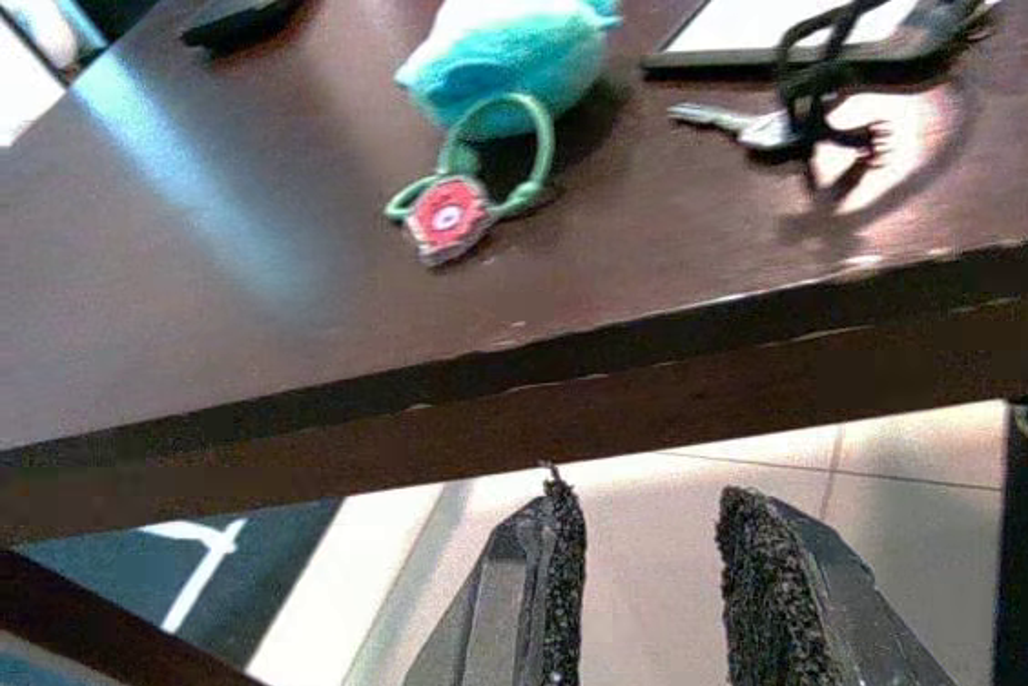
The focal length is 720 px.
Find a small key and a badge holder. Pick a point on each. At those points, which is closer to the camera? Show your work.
Small key: pixel (762, 132), depth ≈ 18.9 cm
Badge holder: pixel (447, 210), depth ≈ 21.7 cm
Depths: 18.9 < 21.7
Closer: small key
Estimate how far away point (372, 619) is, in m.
1.154
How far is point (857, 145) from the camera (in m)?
0.173
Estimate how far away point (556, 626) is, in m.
0.080
